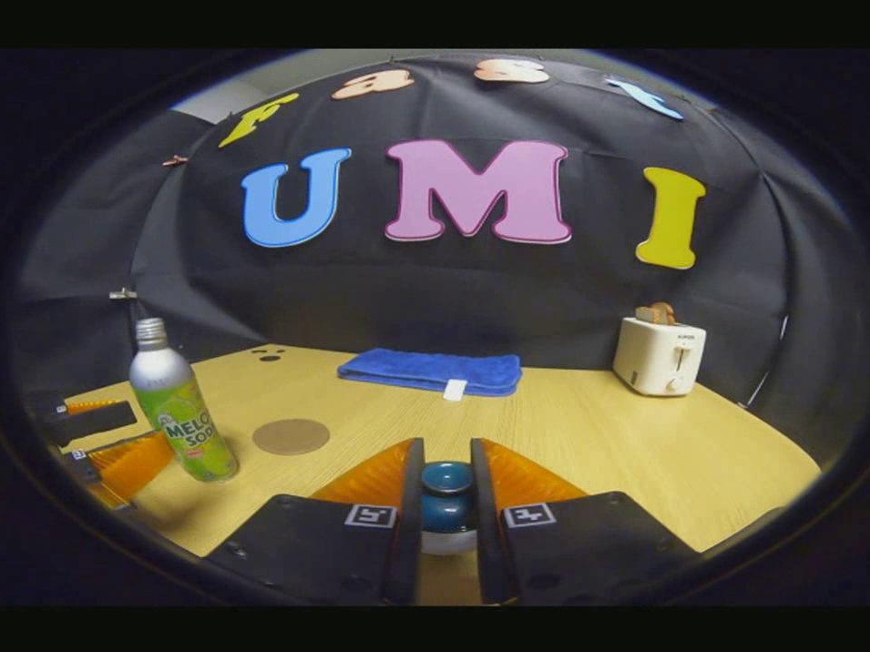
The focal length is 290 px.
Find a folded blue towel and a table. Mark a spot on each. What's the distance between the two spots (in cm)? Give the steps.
Folded blue towel: at (433, 371), depth ≈ 57.8 cm
Table: at (643, 456), depth ≈ 26.9 cm
Offset in the image plane ≈ 28.4 cm
Depth offset = 57.8 - 26.9 = 30.9 cm
Total distance = sqrt(offset in the image plane^2 + depth offset^2) = sqrt(28.4^2 + 30.9^2) = 42.0 cm
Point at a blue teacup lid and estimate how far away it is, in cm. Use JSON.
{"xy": [448, 510], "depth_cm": 9.2}
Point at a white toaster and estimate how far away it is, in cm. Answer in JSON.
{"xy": [659, 356], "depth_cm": 42.8}
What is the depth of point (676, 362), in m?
0.41
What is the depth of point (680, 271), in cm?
48.8
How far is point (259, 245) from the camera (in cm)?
61.0
